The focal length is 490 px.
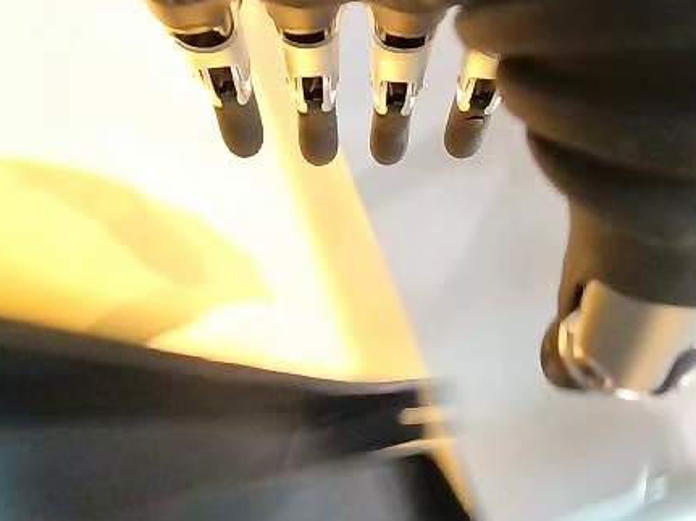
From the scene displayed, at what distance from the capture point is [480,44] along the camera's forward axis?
5.9 cm

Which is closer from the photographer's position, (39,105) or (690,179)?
(690,179)

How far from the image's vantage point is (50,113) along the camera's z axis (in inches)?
5.67

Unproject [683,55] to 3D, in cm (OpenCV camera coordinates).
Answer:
(3.1, -1.9, 4.2)

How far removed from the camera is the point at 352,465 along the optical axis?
0.730ft

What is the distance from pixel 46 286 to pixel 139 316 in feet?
0.10

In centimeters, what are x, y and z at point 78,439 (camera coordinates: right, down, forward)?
(-6.7, 4.5, 12.7)

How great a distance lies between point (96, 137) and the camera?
0.16m

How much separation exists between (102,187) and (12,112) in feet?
0.10

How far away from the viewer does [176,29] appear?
10.7 centimetres

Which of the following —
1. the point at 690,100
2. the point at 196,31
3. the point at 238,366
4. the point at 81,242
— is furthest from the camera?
the point at 238,366

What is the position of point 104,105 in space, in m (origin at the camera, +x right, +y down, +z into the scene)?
(-0.082, -0.052, 0.166)

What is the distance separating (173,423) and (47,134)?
0.306 ft

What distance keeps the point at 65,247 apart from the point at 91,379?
0.117 ft

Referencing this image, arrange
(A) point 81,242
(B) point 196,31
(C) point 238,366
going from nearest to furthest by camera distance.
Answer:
(B) point 196,31 < (A) point 81,242 < (C) point 238,366

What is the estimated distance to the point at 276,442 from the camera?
7.37 inches

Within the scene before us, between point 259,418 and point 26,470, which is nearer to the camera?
point 26,470

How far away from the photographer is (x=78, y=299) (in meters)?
0.13

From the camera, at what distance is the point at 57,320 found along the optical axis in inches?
4.92

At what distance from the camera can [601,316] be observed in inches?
2.81

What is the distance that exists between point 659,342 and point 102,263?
0.14 meters

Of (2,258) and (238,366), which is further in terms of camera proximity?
(238,366)
